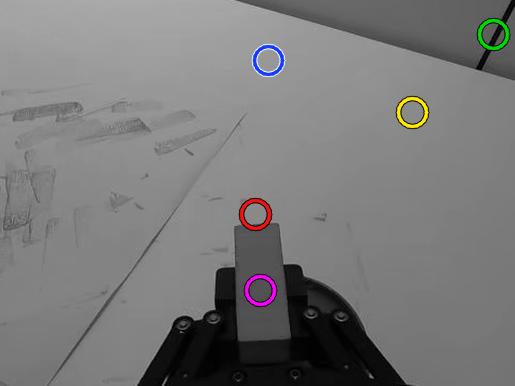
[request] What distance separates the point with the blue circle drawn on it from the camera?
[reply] Roughly 33.3cm.
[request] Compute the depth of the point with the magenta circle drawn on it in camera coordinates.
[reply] That's 15.2cm.
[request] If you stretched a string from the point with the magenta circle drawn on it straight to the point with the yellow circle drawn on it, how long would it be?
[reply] Around 20.9cm, point to point.
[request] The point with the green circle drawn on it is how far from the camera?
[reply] The camera is 33.1cm from the point with the green circle drawn on it.
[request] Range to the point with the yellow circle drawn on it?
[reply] Somewhere near 30.5cm.
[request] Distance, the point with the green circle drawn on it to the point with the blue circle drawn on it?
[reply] It's about 17.8cm.
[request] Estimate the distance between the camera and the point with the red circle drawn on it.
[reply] About 24.2cm.
